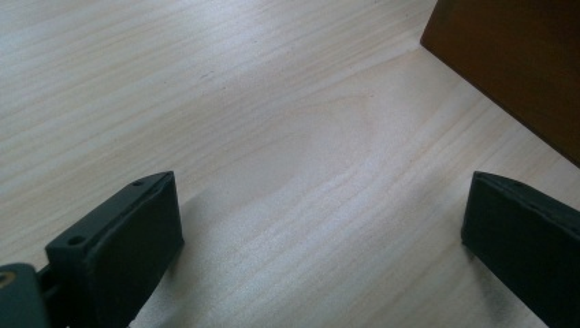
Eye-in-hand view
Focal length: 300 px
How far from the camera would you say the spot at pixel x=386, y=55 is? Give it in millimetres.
Maybe 135 millimetres.
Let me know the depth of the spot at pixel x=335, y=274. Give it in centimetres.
9.5 centimetres from the camera.
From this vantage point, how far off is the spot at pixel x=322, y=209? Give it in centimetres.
10.4 centimetres.
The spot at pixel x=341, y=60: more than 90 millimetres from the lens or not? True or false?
true
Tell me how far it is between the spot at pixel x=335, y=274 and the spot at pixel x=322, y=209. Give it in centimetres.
Somewhere around 2.1 centimetres.
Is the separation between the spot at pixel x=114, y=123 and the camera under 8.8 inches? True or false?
true
